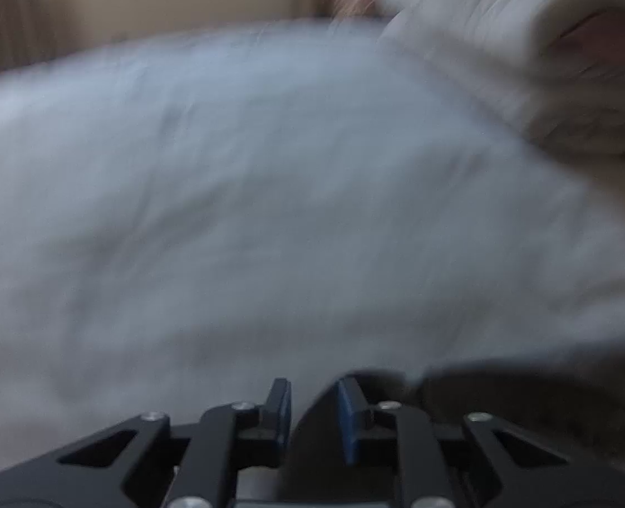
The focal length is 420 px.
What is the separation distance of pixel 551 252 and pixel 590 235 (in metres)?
0.071

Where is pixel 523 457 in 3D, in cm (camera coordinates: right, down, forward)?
(4.7, 4.4, 7.5)

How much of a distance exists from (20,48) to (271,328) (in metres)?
2.349

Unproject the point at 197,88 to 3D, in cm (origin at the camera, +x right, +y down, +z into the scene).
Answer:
(-23.9, -35.2, 80.6)

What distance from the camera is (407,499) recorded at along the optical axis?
60 mm

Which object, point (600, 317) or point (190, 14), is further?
point (190, 14)

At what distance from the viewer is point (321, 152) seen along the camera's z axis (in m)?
0.507

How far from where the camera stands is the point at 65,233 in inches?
15.32

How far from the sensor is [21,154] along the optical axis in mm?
616

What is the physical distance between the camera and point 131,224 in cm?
39.3

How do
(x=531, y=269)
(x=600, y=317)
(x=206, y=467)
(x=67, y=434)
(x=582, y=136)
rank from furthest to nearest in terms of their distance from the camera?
(x=582, y=136) > (x=531, y=269) > (x=600, y=317) > (x=67, y=434) > (x=206, y=467)

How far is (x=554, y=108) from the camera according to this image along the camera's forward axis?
0.456m

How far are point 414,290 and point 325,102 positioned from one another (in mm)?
466

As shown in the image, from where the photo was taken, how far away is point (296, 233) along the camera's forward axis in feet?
1.202

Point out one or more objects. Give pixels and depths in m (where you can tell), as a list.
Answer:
- bed [204,174]: 0.468 m
- dark grey garment [528,397]

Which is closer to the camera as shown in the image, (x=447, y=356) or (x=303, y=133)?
(x=447, y=356)

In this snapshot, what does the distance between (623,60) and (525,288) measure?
397mm

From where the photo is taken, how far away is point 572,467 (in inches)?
2.43
